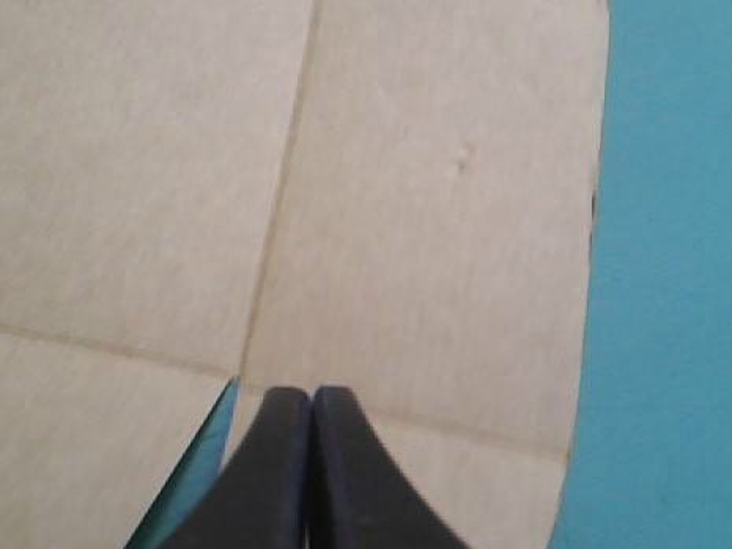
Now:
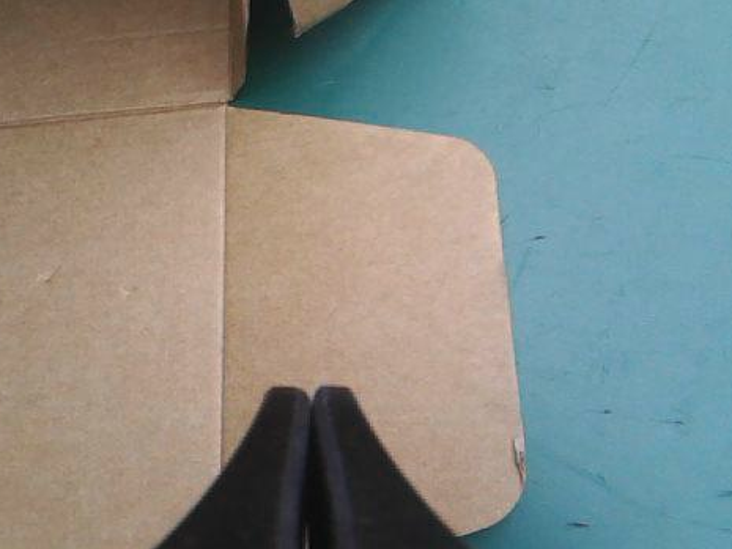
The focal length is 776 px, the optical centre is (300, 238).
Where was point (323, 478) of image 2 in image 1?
on the gripper
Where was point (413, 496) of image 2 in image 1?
on the gripper
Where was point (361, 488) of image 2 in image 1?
on the gripper
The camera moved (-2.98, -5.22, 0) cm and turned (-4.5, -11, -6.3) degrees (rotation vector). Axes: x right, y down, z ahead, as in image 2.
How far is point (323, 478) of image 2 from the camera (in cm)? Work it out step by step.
In image 1: it moves with the camera, so can't triangulate
Depth by eye ≈ 9.3 cm
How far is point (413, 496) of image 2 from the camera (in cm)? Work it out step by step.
In image 1: it moves with the camera, so can't triangulate
Depth by eye ≈ 8.8 cm
